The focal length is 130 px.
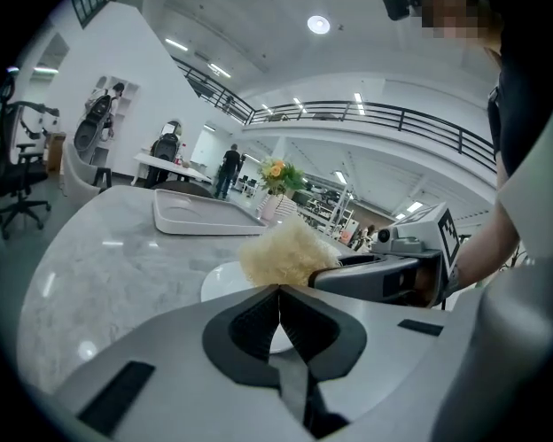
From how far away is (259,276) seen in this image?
0.112m

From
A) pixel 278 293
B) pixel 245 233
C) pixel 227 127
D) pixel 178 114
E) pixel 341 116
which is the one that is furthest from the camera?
pixel 227 127

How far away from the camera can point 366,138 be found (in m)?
2.000

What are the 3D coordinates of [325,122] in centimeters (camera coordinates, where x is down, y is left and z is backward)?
(-219.7, -110.0, -247.3)

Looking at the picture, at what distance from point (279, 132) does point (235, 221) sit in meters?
3.946

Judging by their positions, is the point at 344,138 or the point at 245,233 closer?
the point at 245,233

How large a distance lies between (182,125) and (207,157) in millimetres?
2923

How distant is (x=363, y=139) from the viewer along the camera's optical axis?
6.673 ft

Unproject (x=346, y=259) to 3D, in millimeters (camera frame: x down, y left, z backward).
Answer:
(47, -86, -150)

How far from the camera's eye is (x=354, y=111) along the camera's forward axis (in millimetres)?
2339

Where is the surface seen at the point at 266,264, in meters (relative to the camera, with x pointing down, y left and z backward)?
(0.037, 0.009, -0.109)

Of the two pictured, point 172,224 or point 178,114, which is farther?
point 178,114

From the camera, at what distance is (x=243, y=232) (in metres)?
0.361

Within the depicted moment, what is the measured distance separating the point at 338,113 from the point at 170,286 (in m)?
3.927

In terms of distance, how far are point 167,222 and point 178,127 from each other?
3.441m

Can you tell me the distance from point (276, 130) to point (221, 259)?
14.092 feet

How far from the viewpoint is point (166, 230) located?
0.207 metres

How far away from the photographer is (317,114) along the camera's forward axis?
3.034 m

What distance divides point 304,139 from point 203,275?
363.2 centimetres

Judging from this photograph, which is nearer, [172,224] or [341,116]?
[172,224]

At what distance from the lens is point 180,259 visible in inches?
7.14

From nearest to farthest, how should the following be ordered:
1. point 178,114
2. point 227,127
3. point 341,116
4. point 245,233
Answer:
point 245,233 → point 178,114 → point 341,116 → point 227,127

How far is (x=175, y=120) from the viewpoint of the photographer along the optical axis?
6.617 feet
